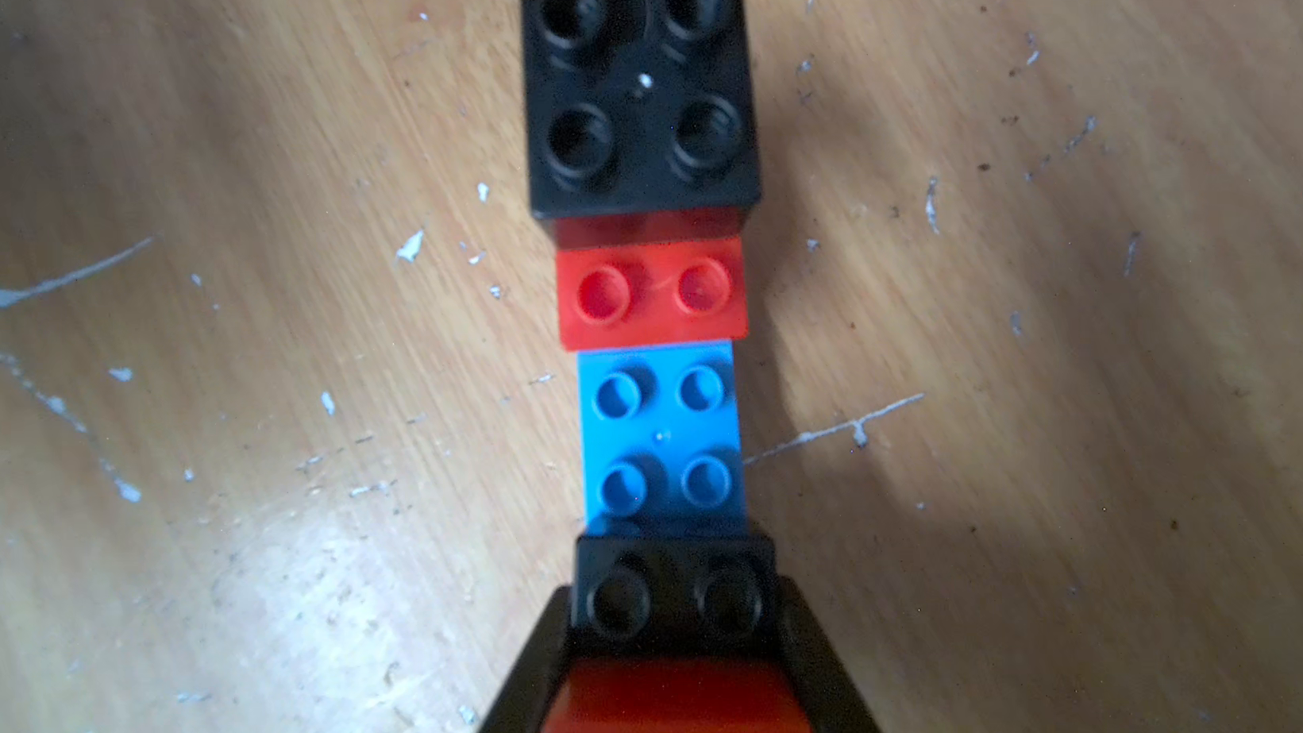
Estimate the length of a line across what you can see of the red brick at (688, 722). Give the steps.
Physical size ≈ 3.2 cm
Opposite edges: (543, 722), (808, 722)
Size in pixels = 808 − 543 = 265 px
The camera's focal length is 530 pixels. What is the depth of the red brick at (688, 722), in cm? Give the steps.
Distance from the camera = focal length × physical size / size in pixels = 530 × 3.2 / 265 = 6.4 cm
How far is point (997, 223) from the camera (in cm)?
13.3
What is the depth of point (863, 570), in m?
0.123
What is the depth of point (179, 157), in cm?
13.0
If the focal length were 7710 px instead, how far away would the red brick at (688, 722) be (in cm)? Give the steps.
Distance from the camera = focal length × physical size / size in pixels = 7710 × 3.2 / 265 = 93.1 cm
